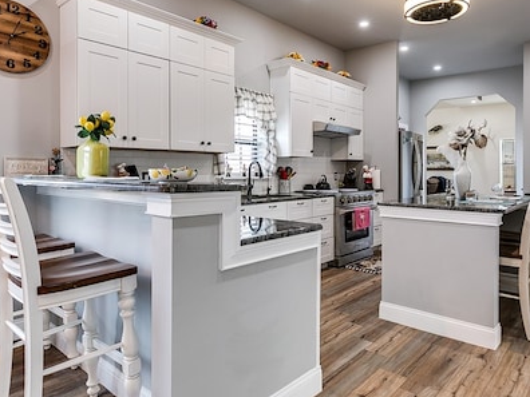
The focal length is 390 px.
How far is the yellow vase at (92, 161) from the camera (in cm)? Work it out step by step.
Endpoints: (90, 139), (90, 177)
Actual size ≈ 22.2 cm
Size in pixels = 177 − 139 = 38 px
Depth = focal length × actual size ÷ size in pixels = 390 × 22.2 ÷ 38 = 227.8 cm
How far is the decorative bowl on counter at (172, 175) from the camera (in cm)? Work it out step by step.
Endpoints: (147, 174), (197, 174)
Actual size ≈ 25.1 cm
Size in pixels = 197 − 147 = 50 px
Depth = focal length × actual size ÷ size in pixels = 390 × 25.1 ÷ 50 = 195.8 cm
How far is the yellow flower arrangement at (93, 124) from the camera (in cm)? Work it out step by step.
Endpoints: (75, 126), (115, 126)
Actual size ≈ 23.5 cm
Size in pixels = 115 − 75 = 40 px
Depth = focal length × actual size ÷ size in pixels = 390 × 23.5 ÷ 40 = 229.1 cm
